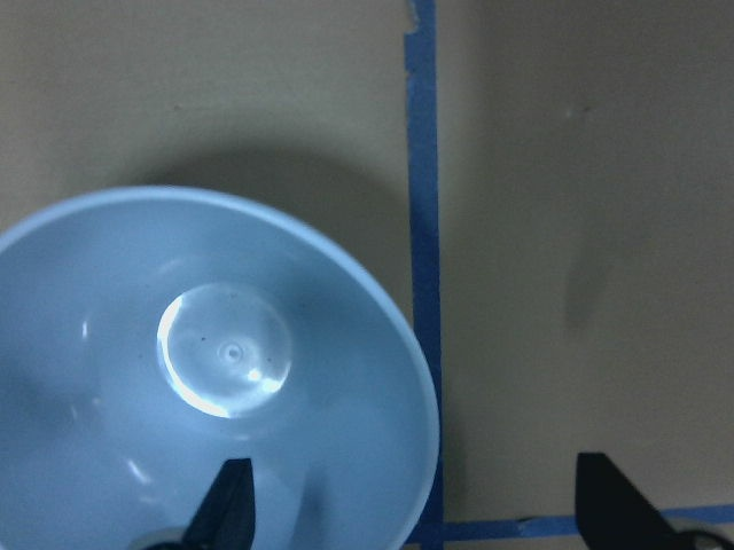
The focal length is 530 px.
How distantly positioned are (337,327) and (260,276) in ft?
0.102

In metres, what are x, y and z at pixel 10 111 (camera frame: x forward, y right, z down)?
(0.172, -0.117, -0.054)

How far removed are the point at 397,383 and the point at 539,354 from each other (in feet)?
0.220

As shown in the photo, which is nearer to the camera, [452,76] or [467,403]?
[452,76]

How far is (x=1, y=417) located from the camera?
0.161 m

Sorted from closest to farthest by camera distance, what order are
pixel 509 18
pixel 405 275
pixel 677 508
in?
pixel 509 18 < pixel 405 275 < pixel 677 508

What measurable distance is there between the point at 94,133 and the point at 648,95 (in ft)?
0.597

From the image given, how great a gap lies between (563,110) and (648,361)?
0.332ft

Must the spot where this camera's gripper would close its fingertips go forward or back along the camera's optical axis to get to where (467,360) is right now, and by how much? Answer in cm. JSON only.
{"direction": "forward", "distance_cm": 4.1}

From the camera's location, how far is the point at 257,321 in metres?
0.191

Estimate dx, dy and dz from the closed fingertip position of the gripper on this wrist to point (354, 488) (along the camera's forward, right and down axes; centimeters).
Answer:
(1.5, -1.7, 1.2)

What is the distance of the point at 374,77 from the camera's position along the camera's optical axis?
0.559 ft

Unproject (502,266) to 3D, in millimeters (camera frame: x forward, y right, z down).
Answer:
(190, 47, -4)

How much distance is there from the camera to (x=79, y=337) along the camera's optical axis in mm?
175

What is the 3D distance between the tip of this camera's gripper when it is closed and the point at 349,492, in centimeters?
2.8

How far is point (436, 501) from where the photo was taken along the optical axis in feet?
0.724

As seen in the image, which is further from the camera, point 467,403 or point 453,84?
point 467,403

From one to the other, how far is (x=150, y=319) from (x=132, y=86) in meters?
0.078

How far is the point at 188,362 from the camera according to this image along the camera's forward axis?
7.67 inches

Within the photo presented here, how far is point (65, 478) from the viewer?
17.5cm

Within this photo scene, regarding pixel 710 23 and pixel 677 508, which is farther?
pixel 677 508

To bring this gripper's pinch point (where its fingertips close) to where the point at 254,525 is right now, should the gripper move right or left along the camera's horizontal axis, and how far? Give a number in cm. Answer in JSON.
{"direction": "left", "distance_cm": 3.7}

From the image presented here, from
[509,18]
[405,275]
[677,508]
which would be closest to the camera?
[509,18]

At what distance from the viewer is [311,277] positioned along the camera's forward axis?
0.170 metres

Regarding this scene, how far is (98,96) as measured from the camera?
171 mm

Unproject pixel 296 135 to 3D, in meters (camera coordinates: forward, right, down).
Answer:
(0.176, -0.024, -0.047)

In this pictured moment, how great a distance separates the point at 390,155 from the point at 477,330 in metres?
0.072
